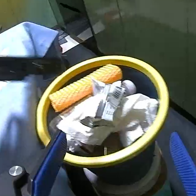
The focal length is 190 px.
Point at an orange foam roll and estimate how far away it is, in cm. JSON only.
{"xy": [83, 88], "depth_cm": 32.8}
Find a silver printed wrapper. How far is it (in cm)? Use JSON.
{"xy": [111, 100], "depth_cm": 27.8}
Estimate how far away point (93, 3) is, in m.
1.06
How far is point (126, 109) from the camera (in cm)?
29.4
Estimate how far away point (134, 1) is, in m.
0.76
